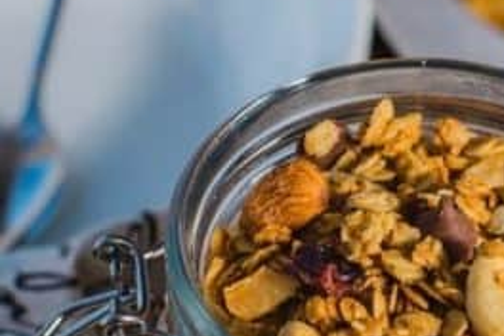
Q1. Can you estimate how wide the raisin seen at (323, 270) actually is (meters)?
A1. roughly 0.009 m

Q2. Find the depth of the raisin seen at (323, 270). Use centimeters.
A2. roughly 53.5 cm

